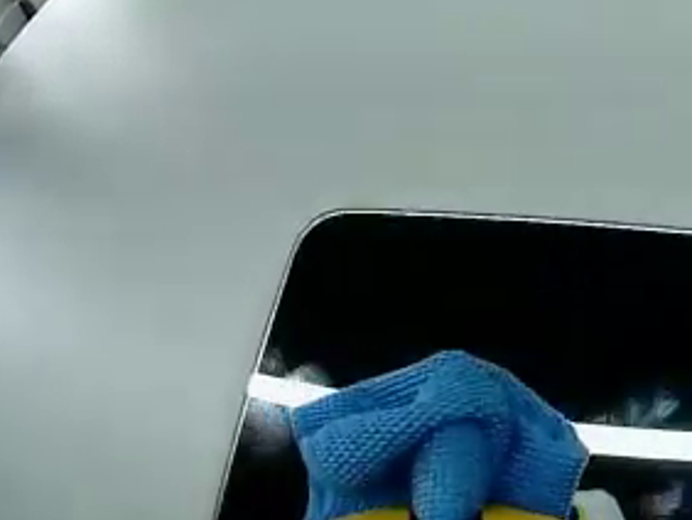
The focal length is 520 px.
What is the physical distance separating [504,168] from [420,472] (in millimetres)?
121

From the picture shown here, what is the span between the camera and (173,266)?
22.1 centimetres

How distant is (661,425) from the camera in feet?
0.379

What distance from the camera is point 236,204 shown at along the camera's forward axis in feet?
0.735

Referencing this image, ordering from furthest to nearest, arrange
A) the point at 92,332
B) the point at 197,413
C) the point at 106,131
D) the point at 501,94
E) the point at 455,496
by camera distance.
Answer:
the point at 106,131 → the point at 92,332 → the point at 501,94 → the point at 197,413 → the point at 455,496

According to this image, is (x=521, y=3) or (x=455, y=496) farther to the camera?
(x=521, y=3)

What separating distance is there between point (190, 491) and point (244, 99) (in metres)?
0.194

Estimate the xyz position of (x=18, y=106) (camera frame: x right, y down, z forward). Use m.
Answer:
(-0.336, -0.154, 0.430)

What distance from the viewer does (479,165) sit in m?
0.186

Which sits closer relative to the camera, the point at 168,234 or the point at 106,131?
the point at 168,234

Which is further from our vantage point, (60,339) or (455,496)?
(60,339)

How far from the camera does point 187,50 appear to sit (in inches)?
12.70

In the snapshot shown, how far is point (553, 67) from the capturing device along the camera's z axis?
7.82 inches

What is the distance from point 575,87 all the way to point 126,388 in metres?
0.225

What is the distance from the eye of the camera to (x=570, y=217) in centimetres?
16.1

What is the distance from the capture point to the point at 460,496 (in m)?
0.096

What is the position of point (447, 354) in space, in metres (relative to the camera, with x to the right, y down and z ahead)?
(0.024, 0.023, 0.121)

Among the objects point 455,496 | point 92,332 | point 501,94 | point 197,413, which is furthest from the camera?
point 92,332

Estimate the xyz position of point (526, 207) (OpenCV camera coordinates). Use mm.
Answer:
(62, -19, 169)

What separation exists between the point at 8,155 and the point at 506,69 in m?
0.402

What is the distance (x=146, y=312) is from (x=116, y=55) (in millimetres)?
269

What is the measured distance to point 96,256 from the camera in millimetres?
248

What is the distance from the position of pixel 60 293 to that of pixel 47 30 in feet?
1.588
